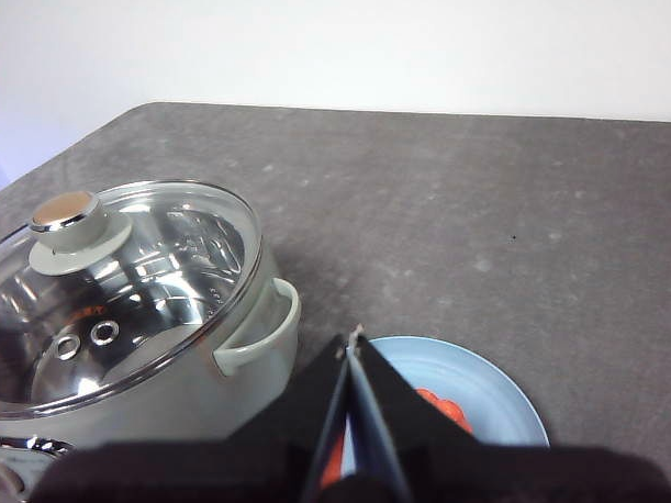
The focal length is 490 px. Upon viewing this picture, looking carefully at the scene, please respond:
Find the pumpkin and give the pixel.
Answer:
(440, 405)

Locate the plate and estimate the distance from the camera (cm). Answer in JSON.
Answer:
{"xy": [482, 395], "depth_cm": 38.0}

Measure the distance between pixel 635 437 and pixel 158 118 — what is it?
3.000 feet

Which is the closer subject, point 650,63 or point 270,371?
point 270,371

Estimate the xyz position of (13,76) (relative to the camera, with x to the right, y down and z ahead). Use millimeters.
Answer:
(-739, -403, 1159)

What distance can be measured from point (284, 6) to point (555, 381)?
0.68 metres

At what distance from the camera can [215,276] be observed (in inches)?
18.08

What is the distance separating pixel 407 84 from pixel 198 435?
24.88 inches

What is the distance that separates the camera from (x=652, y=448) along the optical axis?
33.5cm

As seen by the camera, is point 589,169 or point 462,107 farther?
point 462,107

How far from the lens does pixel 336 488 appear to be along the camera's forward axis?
79mm

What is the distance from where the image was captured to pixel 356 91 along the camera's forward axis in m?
0.83

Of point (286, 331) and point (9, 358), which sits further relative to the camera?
point (9, 358)

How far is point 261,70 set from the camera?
0.89 meters

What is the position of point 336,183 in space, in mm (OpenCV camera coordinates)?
(2, -92, 669)

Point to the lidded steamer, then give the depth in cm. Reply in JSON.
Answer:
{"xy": [131, 306], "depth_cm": 46.1}

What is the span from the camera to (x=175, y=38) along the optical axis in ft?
3.01

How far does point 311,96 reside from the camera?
87.4cm

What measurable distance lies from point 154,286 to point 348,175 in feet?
1.04

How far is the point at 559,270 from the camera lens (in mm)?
476
